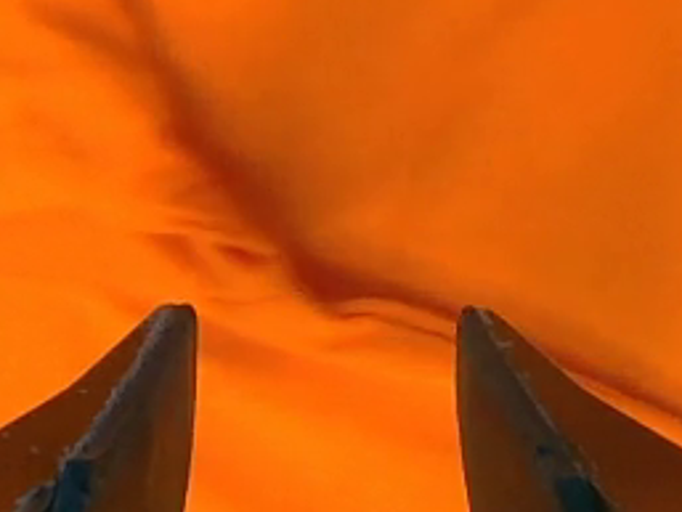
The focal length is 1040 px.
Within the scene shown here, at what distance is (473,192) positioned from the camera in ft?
0.665

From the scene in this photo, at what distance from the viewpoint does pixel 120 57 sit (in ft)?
0.670

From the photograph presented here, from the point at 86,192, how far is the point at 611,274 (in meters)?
0.106

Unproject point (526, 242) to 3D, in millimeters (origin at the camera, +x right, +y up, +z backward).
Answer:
(36, 3, -203)

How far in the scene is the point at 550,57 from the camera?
195mm

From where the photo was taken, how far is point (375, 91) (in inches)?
7.93

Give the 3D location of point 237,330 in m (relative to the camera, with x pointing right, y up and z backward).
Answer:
(-0.021, -0.015, -0.215)

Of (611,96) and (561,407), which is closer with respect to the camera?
(561,407)

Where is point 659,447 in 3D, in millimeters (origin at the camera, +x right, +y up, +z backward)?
(29, -17, -97)

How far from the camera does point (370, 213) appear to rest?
20.7cm

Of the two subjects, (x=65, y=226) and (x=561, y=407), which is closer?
(x=561, y=407)

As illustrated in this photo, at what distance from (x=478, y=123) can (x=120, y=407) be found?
0.113 meters

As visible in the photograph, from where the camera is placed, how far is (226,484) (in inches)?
8.80

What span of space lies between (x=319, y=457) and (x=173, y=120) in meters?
0.076

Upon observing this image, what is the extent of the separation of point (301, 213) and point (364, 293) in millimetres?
21

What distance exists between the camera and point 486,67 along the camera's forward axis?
197 mm

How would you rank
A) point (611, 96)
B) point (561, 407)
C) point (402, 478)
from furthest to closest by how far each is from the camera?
point (402, 478), point (611, 96), point (561, 407)

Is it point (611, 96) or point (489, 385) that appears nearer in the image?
point (489, 385)

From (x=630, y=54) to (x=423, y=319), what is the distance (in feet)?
0.213

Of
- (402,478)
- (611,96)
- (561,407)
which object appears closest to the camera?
(561,407)

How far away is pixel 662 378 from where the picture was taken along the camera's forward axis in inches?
8.12

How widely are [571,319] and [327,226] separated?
52 millimetres

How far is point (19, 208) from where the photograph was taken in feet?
0.707
